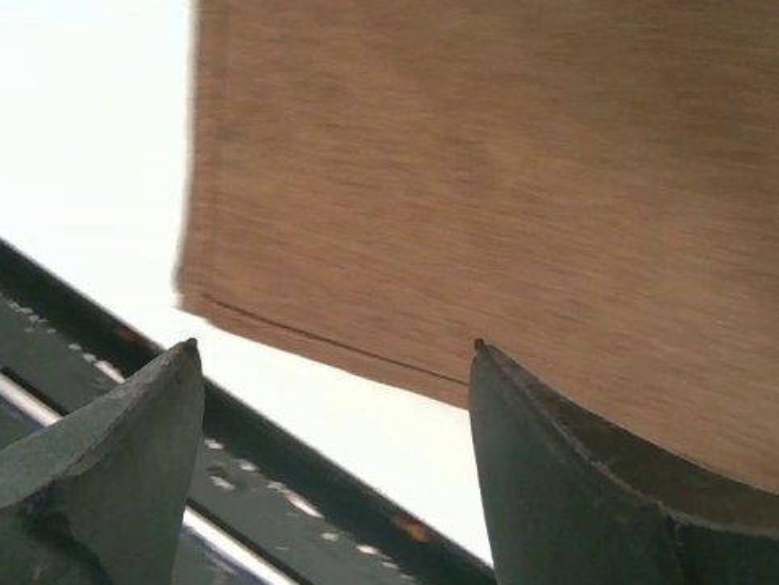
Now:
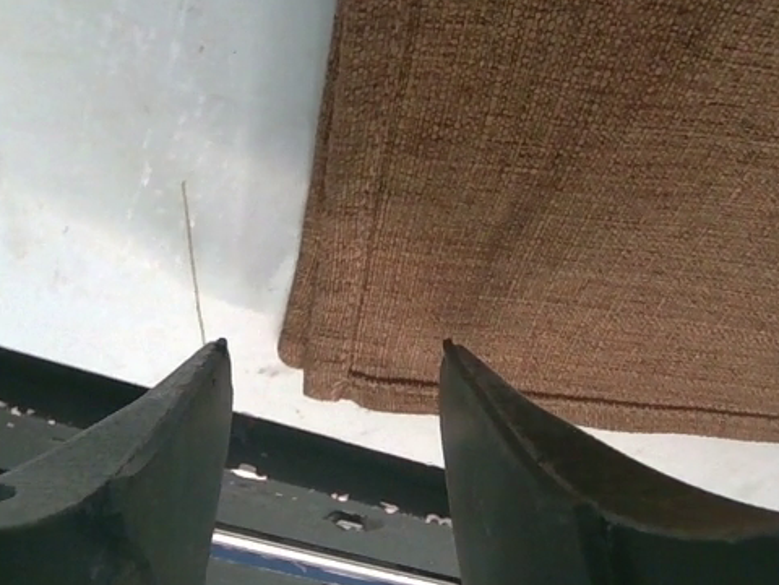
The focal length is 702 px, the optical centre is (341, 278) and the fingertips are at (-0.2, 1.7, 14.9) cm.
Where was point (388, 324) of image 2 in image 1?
[225, 256]
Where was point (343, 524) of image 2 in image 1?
[215, 480]
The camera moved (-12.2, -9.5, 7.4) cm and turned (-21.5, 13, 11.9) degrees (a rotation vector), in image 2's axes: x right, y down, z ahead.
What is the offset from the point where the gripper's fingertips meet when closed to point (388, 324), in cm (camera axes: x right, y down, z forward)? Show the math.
Match in image 1: (225, 256)
Lens distortion: small
With the camera's turn undone = (225, 256) rotated by (21.5, -13, -11.9) degrees = (1, 13)
Shift in x = 1 - 388 = -387 px
Pixels from centre = 1 - 341 = -340 px
Depth = (focal length * move right - pixels from centre * move ahead) / shift = (702 * (-12.2) - (-340) * 7.4) / (-387) = (-8564.4 - (-2516)) / (-387) = -6048.4 / (-387) = 15.6 cm
Right of the camera = (x - centre x) * depth / focal length = (388 - 341) * 15.6 / 702 = 1.0 cm
Down from the camera = (y - centre y) * depth / focal length = (324 - 278) * 15.6 / 702 = 1.0 cm
From the fingertips = (right, down, depth) - fingertips = (1.0, 1.0, 15.6) - (-0.2, 1.7, 14.9) = (1.2, -0.7, 0.7) cm
Between the fingers? maybe
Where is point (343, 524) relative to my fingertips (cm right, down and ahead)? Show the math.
Match in image 1: (215, 480)
Lens distortion: small
With the camera's turn undone = (215, 480) rotated by (21.5, -13, -11.9) degrees = (68, 255)
Shift in x = 68 - 343 = -275 px
Pixels from centre = 68 - 341 = -273 px
Depth = (focal length * move right - pixels from centre * move ahead) / shift = (702 * (-12.2) - (-273) * 7.4) / (-275) = (-8564.4 - (-2020.2)) / (-275) = -6544.2 / (-275) = 23.8 cm
Right of the camera = (x - centre x) * depth / focal length = (343 - 341) * 23.8 / 702 = 0.1 cm
Down from the camera = (y - centre y) * depth / focal length = (524 - 278) * 23.8 / 702 = 8.3 cm
From the fingertips = (right, down, depth) - fingertips = (0.1, 8.3, 23.8) - (-0.2, 1.7, 14.9) = (0.3, 6.6, 8.9) cm
Between the fingers? no
